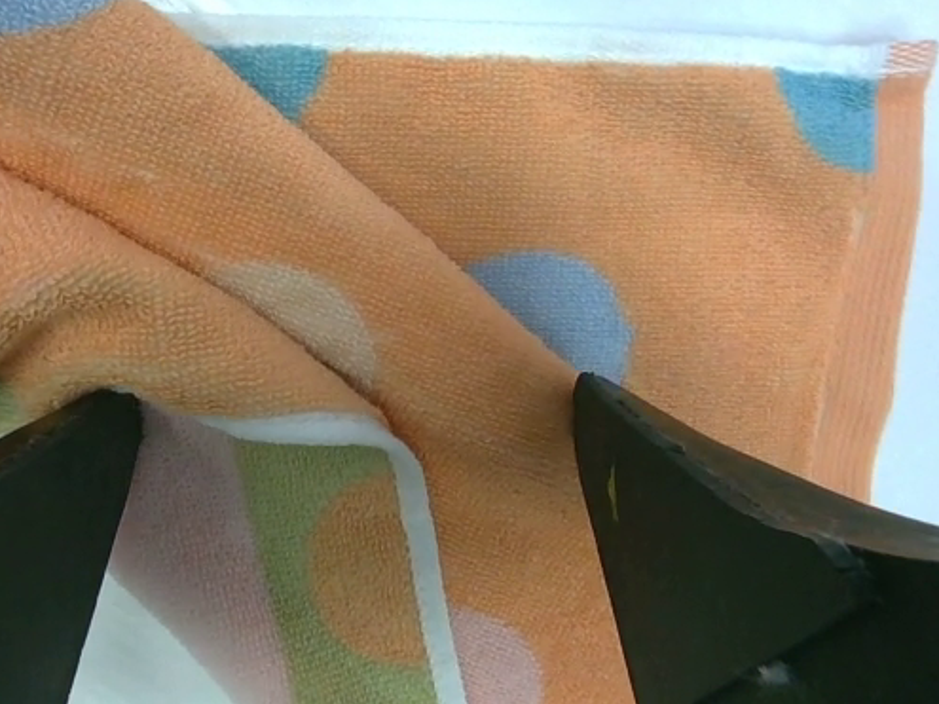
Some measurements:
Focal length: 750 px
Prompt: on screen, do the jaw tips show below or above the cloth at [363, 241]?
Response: below

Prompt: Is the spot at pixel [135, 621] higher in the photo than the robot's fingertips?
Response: no

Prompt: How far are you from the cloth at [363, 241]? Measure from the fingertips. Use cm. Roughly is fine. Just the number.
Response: 3

